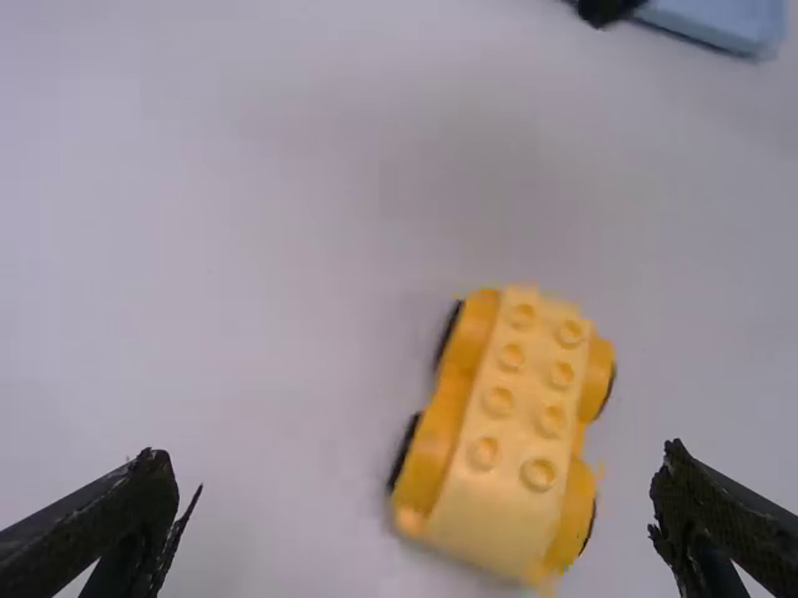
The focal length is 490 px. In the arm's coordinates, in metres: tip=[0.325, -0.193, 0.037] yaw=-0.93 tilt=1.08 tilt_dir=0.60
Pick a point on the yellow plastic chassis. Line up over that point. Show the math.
Yellow plastic chassis: at (514, 430)
Spot straight below the gripper: (397, 545)
Error right in the image ~ 0.032 m
Error up in the image ~ 0.025 m
Image right, in the arm's axes = (cos(yaw), sin(yaw)) = (cos(-0.93), sin(-0.93)) = (0.598, -0.802)
Image up, in the arm's axes = (-sin(yaw), cos(yaw)) = (0.802, 0.598)
Move = error right * image right + error up * image up = 0.032 * (0.598, -0.802) + 0.025 * (0.802, 0.598) = (0.039, -0.011) m
Target = tip + move = (0.325, -0.193) + (0.039, -0.011) = (0.364, -0.204) m
Distance to move = sqrt(0.039**2 + (-0.011)**2) = 0.041 m
Lined up to begin with (within 0.02 m)? 0.041 >= 0.02, so no
